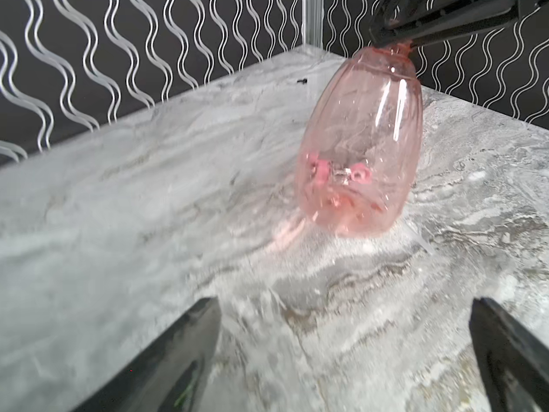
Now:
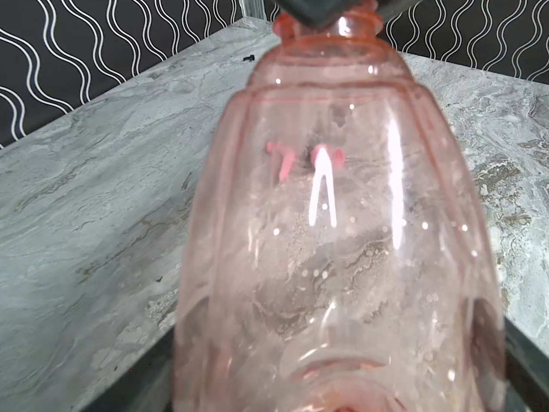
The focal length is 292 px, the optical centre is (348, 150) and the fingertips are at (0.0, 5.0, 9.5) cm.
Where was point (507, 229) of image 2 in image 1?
[524, 281]
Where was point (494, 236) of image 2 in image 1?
[509, 284]
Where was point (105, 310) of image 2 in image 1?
[155, 273]
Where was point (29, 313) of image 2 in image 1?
[100, 262]
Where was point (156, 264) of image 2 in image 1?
[200, 243]
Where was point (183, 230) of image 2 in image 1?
[225, 219]
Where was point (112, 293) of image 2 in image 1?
[163, 260]
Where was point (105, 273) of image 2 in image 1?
[159, 242]
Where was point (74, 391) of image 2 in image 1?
[124, 332]
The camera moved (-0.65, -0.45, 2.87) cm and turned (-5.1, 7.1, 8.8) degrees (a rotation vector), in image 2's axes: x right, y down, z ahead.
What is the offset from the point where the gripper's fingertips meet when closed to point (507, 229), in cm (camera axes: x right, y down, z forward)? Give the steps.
Same point in image 1: (524, 281)
Lens distortion: small, but non-square pixels can throw off triangulation
Estimated depth ≈ 28.8 cm
Right of the camera ≈ 15.7 cm
Down from the camera ≈ 7.3 cm
From the fingertips = (right, down, depth) - fingertips = (15.7, 7.3, 28.8) - (0.0, 5.0, 9.5) = (15.7, 2.3, 19.3) cm
Between the fingers? no
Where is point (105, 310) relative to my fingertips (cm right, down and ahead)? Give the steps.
Same point in image 1: (155, 273)
Lens distortion: small
With the camera's turn undone = (155, 273) rotated by (5.1, -7.1, -8.8) degrees = (129, 285)
Disparity in y = 285 - 310 = -25 px
Pixels from centre = 285 - 150 = 135 px
Depth = (focal length × move down - pixels from centre × move ahead) / disparity = (292 × (-0.45) - 135 × 2.87) / (-25) = (-131.4 - 387.45) / (-25) = -518.85 / (-25) = 20.8 cm
Right of the camera ≈ -17.4 cm
Down from the camera ≈ 10.8 cm
From the fingertips = (right, down, depth) - fingertips = (-17.4, 10.8, 20.8) - (0.0, 5.0, 9.5) = (-17.4, 5.8, 11.3) cm
Between the fingers? no
